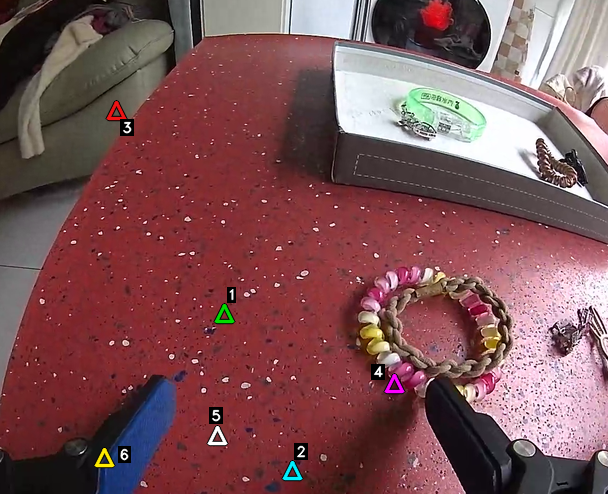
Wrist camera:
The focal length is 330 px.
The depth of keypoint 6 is six centimetres.
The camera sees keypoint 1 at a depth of fourteen centimetres.
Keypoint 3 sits seventy-five centimetres from the camera.
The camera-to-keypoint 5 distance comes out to ten centimetres.
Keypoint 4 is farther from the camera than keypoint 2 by two centimetres.
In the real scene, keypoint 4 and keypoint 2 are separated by five centimetres, point to point.
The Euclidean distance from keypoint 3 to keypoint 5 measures ninety-two centimetres.
